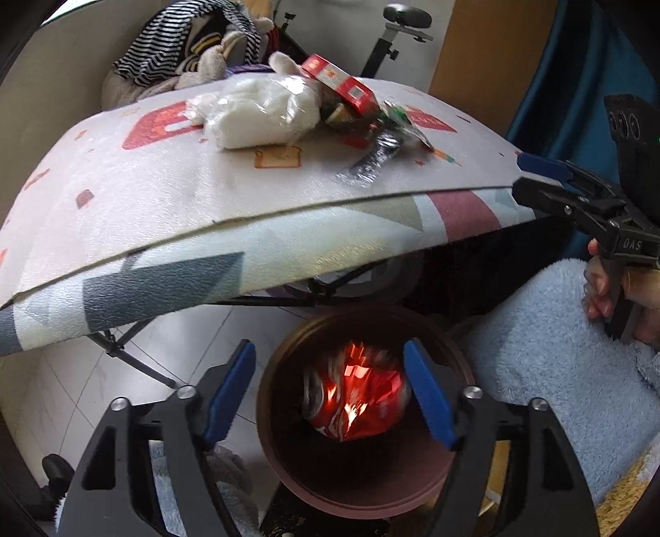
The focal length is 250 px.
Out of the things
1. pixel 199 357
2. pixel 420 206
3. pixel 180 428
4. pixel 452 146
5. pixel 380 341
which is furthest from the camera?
pixel 199 357

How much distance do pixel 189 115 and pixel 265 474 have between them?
2.159 feet

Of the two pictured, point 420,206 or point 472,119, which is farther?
point 472,119

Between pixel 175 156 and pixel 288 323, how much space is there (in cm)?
51.8

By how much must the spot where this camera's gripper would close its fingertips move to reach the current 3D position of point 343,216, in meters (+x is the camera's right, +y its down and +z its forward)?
(0.011, -0.074, 0.038)

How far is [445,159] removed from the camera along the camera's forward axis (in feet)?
0.822

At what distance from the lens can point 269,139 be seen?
7.43 inches

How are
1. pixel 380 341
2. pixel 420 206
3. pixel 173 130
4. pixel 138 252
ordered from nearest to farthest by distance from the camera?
pixel 138 252 → pixel 420 206 → pixel 173 130 → pixel 380 341

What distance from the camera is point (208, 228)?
0.146 m

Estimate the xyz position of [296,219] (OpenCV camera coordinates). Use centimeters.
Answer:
(-2.0, -3.6, 16.0)

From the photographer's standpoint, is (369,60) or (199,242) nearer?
(199,242)

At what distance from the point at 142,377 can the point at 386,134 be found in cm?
73.1

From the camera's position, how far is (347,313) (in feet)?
1.005

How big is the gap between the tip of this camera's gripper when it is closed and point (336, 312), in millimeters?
174

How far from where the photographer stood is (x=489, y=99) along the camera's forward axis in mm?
515

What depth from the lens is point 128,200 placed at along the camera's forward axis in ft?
0.502

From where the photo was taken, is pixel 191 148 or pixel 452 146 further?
pixel 452 146

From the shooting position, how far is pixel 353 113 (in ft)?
0.693

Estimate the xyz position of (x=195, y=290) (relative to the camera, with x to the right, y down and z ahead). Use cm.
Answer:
(-7.5, 0.9, 12.9)

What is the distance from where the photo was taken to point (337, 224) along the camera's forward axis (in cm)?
16.4

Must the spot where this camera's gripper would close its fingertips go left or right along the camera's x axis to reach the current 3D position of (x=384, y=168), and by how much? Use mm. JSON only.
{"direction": "right", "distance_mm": 51}

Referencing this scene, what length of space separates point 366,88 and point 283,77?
0.261 feet

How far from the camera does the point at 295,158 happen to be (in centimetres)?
20.2

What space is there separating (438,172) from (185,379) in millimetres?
658

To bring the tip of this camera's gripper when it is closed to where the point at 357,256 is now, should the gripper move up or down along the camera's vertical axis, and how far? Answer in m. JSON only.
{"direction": "up", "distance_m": 0.046}

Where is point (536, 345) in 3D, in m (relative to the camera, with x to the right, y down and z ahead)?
(0.231, 0.079, 0.203)

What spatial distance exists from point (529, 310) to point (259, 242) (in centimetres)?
30.1
